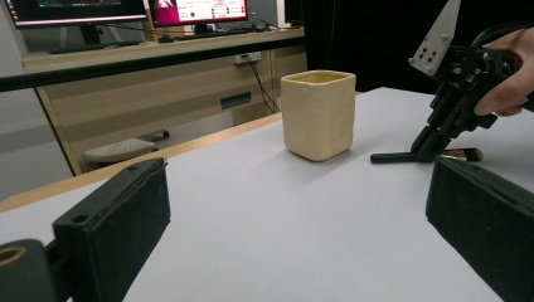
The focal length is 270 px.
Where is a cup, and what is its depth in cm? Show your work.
Location: (318, 113)
Edges: (282, 116), (354, 116)
Span in the image = 354 − 282 = 72 px
Real span ≈ 9.8 cm
Depth = focal length × real span ÷ span in the image = 270 × 9.8 ÷ 72 = 36.8 cm
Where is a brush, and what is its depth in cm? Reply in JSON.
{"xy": [393, 156], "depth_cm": 36.2}
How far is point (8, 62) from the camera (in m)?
0.998
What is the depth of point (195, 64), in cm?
145.0
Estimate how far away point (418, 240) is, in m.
0.237
